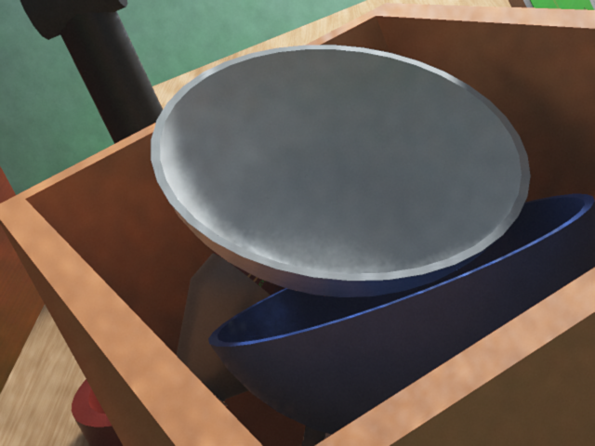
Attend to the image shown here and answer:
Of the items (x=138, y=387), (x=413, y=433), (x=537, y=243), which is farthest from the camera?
(x=537, y=243)

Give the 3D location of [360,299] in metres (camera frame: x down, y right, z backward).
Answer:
(0.028, 0.023, -0.402)

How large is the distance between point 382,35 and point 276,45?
85.1 centimetres

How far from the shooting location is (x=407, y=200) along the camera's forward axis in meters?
0.402

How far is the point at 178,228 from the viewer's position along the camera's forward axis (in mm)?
474

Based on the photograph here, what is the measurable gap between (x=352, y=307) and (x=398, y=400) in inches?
7.76

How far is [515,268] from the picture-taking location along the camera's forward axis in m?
0.289

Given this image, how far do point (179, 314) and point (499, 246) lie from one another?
0.519 ft

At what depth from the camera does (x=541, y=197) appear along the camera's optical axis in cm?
44.0

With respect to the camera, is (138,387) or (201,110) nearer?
(138,387)

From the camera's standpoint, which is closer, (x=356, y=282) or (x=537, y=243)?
(x=537, y=243)

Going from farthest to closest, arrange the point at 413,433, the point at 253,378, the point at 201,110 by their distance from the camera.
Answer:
1. the point at 201,110
2. the point at 253,378
3. the point at 413,433

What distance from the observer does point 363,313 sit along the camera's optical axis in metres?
0.285

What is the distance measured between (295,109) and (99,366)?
0.140m

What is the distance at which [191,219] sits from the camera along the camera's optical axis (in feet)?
1.117

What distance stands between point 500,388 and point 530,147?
0.243m

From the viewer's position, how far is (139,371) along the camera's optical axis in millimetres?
258

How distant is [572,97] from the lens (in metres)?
0.384

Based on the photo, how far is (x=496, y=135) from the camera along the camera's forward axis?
0.391 metres

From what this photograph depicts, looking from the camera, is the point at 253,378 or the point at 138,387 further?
the point at 253,378

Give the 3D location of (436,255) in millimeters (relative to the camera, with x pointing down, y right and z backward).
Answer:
(11, 47, -374)

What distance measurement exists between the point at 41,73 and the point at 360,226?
3037mm

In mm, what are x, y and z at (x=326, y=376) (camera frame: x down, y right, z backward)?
(42, 8, -297)
